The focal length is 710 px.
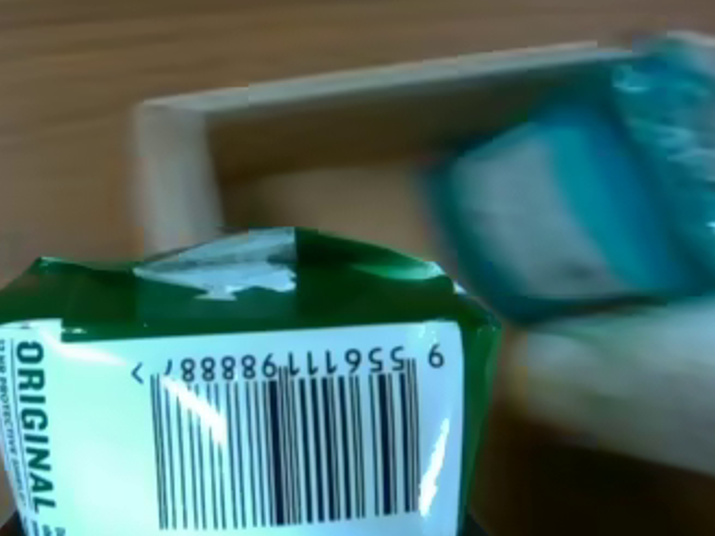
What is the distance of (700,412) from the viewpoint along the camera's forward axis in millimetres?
216

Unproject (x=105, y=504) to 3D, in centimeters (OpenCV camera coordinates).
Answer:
(-2.4, 2.2, 6.4)

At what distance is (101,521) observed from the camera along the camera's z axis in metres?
0.064

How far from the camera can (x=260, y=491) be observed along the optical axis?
64 millimetres

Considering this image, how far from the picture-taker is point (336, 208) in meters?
0.306

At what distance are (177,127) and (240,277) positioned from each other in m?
0.132

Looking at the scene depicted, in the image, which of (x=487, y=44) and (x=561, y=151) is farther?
(x=487, y=44)

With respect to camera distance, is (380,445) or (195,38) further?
(195,38)

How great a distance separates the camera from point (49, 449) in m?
0.062

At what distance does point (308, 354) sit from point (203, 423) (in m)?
0.011

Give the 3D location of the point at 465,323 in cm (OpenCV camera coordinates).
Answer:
(0.9, 0.5, 6.6)

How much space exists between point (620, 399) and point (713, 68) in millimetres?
105

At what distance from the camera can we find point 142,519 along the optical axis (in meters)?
0.064

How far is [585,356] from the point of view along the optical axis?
0.260m

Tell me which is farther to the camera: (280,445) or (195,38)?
(195,38)

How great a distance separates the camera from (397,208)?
0.315 meters

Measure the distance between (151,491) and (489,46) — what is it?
31.6 cm

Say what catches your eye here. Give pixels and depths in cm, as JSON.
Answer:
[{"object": "green-and-white soap packet", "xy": [238, 421], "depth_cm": 6.3}, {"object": "box wall", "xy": [173, 184], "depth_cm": 18.9}]
